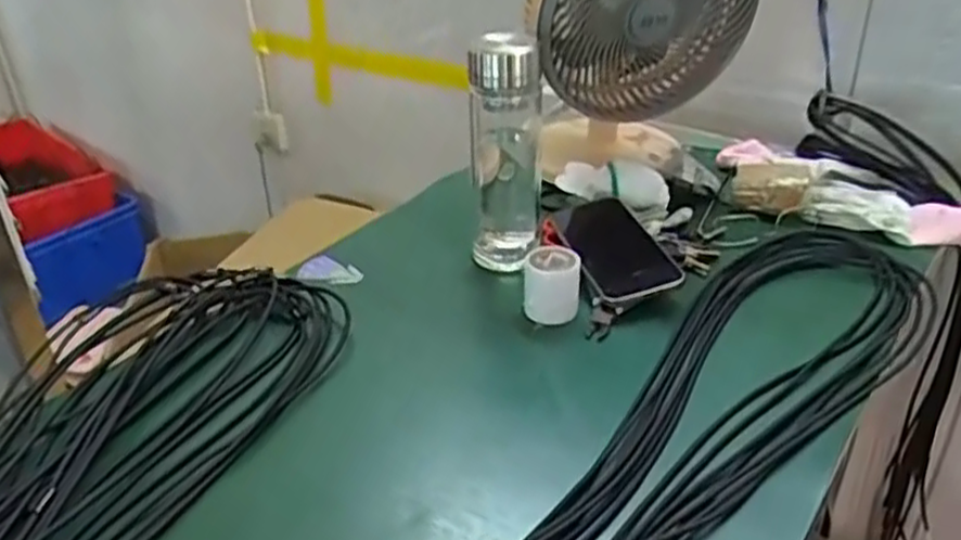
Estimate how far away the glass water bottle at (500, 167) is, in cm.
74.1
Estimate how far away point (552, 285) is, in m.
0.671
